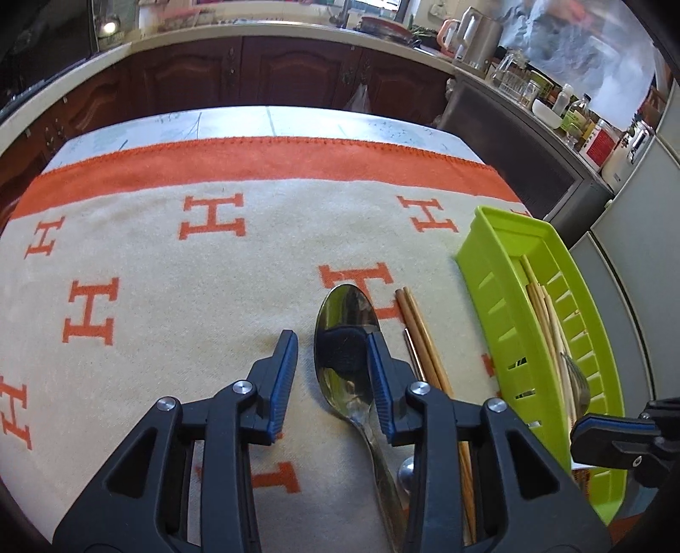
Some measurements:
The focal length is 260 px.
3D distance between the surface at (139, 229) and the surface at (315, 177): 15 cm.
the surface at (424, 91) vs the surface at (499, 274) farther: The surface at (424, 91).
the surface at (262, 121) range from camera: 27 cm.
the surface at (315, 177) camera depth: 21 cm.
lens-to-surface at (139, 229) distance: 15 cm.
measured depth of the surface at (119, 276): 12 cm.
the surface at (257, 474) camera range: 9 cm.
